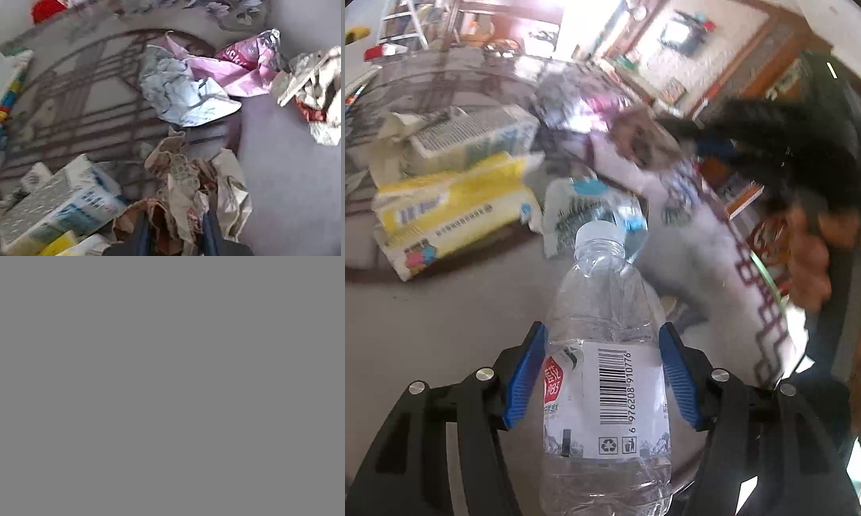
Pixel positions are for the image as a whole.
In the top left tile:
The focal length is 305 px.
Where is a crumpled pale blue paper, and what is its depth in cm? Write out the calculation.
Pixel: (184, 93)
Edge pixels: (140, 67), (216, 119)
Apparent size = √((216 - 140)² + (119 - 67)²) = 92 px
Physical size ≈ 8.3 cm
Distance from the camera = focal length × physical size / apparent size = 305 × 8.3 / 92 = 27.5 cm
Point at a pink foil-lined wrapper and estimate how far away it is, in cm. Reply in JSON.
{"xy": [248, 64], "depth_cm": 25.8}
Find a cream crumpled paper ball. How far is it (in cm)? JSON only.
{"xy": [340, 93], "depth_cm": 17.7}
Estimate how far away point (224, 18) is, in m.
0.376
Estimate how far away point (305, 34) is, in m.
0.302
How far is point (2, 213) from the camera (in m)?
0.238
